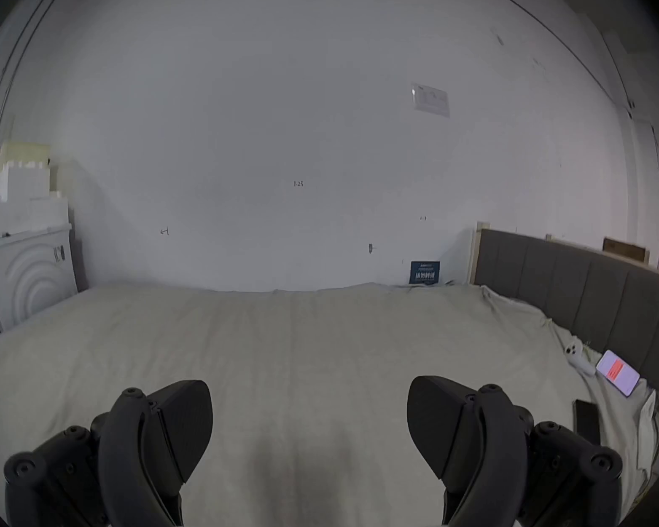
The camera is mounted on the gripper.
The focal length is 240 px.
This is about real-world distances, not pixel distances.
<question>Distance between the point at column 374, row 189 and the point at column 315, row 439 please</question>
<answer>about 99.6 centimeters</answer>
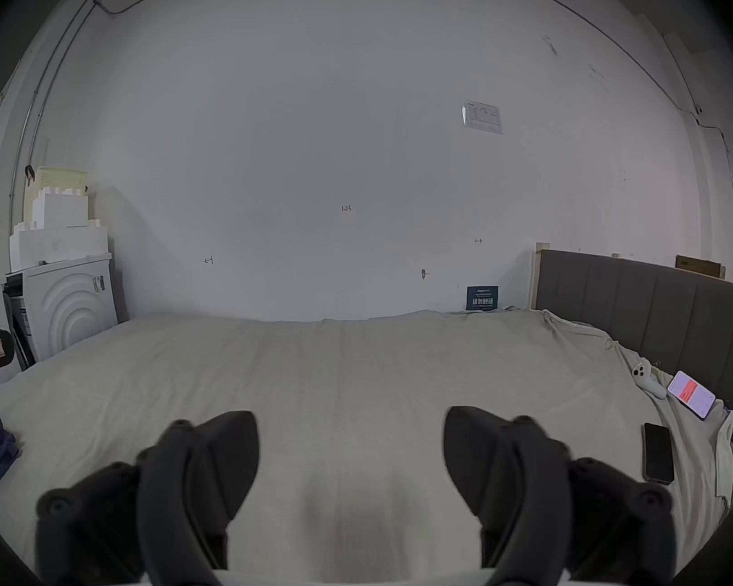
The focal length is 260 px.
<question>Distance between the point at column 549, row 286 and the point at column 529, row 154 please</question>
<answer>about 70.3 centimeters</answer>
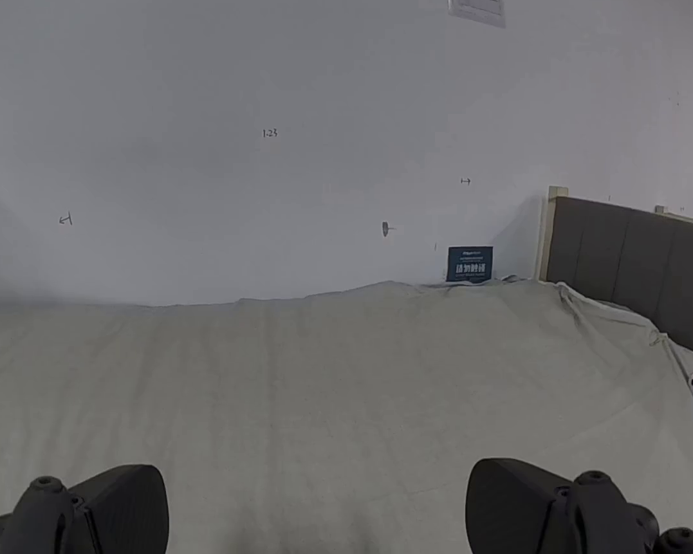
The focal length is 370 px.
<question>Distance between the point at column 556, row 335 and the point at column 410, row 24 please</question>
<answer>about 96.6 centimeters</answer>
